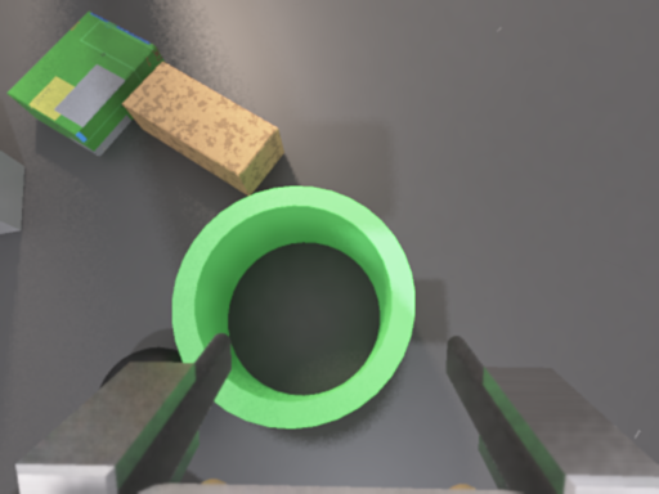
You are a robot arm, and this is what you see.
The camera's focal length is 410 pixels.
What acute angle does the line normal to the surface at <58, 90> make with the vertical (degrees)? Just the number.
0

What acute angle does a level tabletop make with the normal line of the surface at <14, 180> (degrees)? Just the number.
0

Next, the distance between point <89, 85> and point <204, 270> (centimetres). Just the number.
13.7

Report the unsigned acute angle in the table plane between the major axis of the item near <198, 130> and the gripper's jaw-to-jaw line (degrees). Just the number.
33

